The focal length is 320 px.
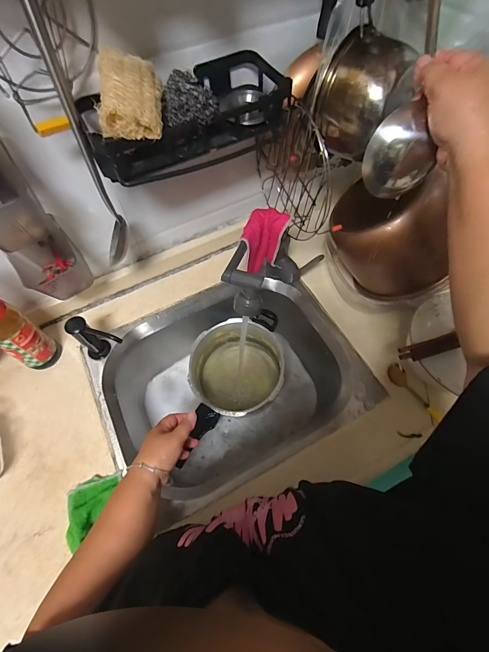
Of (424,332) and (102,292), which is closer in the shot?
(424,332)

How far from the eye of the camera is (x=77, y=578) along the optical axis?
0.350 meters

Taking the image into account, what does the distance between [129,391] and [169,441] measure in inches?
13.10

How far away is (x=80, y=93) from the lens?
0.435m

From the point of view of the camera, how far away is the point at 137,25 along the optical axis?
424 mm

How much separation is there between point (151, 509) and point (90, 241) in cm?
51.6

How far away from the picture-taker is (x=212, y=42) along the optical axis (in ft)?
1.580

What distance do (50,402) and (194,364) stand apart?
0.982 ft

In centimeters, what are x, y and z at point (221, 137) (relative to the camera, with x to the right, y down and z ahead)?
(-3.3, -28.0, 47.3)

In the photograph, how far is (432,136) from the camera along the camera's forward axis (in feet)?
0.981

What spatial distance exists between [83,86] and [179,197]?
257 millimetres

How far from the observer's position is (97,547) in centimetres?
37.3

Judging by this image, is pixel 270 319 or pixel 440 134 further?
pixel 270 319

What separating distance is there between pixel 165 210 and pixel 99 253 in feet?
0.550

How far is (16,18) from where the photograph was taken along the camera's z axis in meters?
0.350

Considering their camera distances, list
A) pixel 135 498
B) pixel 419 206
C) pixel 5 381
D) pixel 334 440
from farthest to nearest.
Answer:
1. pixel 5 381
2. pixel 334 440
3. pixel 419 206
4. pixel 135 498

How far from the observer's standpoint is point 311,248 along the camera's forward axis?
786mm

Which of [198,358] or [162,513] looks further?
[198,358]

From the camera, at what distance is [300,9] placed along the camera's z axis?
0.485 m

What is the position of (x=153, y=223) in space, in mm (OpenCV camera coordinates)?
(-193, -217, 674)

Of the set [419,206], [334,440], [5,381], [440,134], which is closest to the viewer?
[440,134]

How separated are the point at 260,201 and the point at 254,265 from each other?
0.619 feet

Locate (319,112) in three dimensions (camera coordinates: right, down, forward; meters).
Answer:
(0.106, -0.304, 0.453)
